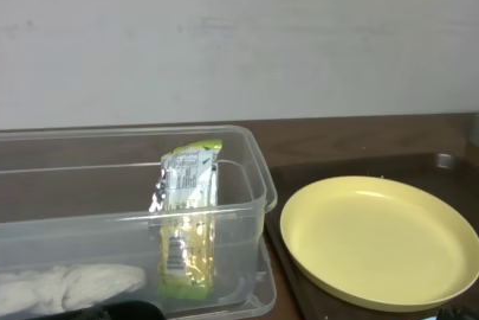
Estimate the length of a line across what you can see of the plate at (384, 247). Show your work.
Real span ≈ 18.0 cm
Edges: (281, 214), (478, 273)
Span in pixels = √((478 - 281)² + (273 - 214)²) = 206 px
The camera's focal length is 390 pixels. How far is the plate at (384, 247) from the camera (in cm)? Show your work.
Depth = focal length · real span / span in pixels = 390 · 18.0 / 206 = 34.1 cm
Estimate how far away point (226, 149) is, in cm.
33.9
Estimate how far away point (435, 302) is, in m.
0.30
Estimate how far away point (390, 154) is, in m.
0.54
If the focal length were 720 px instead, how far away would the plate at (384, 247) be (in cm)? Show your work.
Depth = focal length · real span / span in pixels = 720 · 18.0 / 206 = 62.9 cm
